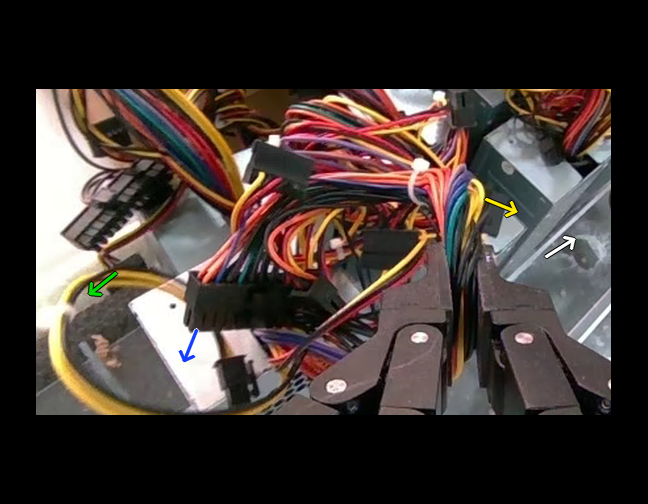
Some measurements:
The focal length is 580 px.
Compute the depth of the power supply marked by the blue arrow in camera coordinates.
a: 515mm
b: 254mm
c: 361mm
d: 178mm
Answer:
b
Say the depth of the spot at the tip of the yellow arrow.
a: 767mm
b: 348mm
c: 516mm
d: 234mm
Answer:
b
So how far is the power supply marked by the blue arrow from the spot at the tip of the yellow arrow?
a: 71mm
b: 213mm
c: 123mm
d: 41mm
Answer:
b
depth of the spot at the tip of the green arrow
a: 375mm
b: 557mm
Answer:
a
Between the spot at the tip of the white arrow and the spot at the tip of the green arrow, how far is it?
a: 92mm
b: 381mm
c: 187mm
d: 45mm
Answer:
b
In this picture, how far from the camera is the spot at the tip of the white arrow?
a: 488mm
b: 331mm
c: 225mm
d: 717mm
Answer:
a
